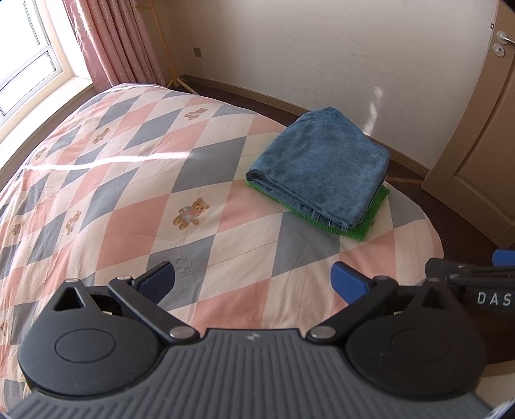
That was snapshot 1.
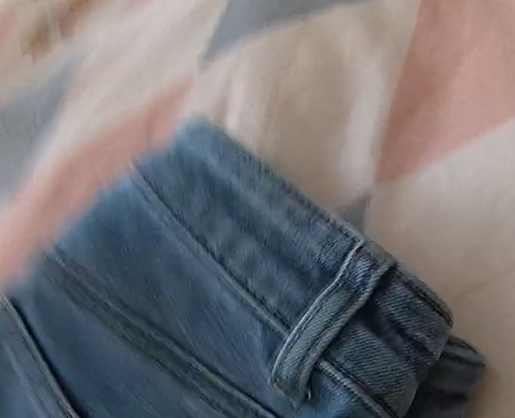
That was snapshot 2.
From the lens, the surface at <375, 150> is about 9.6 in away.
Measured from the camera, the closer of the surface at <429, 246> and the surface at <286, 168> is the surface at <429, 246>.
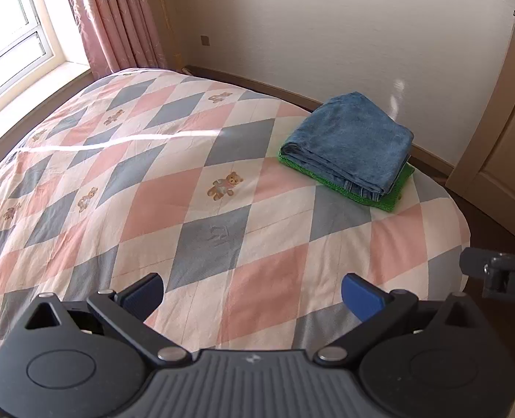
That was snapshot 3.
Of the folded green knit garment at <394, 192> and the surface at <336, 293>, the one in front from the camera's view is the surface at <336, 293>.
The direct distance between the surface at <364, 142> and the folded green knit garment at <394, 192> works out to 4.8 in.
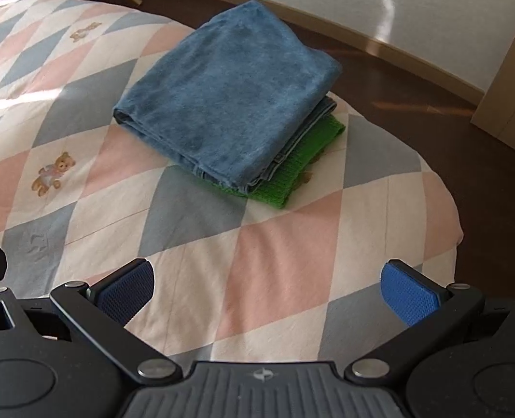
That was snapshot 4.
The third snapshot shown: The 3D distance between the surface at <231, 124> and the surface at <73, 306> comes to 25.1 in.
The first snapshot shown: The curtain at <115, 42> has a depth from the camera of 45.3 in.
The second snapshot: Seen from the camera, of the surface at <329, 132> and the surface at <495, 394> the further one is the surface at <329, 132>.
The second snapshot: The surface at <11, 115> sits 16.2 in from the camera.
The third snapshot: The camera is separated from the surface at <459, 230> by 19.0 in.
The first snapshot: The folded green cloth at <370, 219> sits 16.7 in from the camera.
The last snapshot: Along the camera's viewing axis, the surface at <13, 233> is 17.9 in out.
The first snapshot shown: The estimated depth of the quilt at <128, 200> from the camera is 19.1 in.
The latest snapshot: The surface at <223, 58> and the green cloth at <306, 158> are 7.2 in apart.
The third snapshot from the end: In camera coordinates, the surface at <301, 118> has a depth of 10.6 in.
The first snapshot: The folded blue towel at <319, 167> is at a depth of 17.5 in.
